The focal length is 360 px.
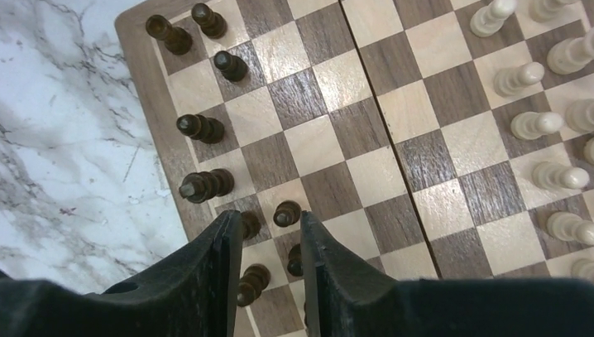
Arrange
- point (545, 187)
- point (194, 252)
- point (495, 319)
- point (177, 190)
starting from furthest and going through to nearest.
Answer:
point (177, 190) → point (545, 187) → point (194, 252) → point (495, 319)

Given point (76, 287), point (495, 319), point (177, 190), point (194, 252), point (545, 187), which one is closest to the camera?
point (495, 319)

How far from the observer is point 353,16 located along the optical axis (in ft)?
0.714

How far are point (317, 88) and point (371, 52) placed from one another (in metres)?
0.038

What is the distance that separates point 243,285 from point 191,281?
0.417 feet

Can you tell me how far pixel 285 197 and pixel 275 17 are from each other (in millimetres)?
112

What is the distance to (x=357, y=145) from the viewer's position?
21.9 centimetres

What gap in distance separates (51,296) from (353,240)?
0.199 metres

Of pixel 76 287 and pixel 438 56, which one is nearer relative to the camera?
pixel 438 56

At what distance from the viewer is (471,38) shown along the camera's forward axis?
211 mm

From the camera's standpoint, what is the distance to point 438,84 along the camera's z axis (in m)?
0.213

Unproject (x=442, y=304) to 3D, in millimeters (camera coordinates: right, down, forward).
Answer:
(13, 12, 32)

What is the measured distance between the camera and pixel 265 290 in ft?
0.753

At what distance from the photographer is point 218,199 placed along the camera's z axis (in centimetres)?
23.1

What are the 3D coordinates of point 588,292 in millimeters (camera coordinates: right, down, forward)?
(27, 11, 34)

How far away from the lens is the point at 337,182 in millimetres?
222

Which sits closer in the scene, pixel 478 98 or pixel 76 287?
pixel 478 98

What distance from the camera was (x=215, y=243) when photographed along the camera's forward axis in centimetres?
10.3

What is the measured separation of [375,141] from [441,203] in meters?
0.053

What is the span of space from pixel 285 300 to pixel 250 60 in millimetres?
154

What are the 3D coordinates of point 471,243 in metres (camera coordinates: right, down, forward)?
(0.102, 0.044, 0.213)

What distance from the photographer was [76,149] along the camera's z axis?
0.270 meters
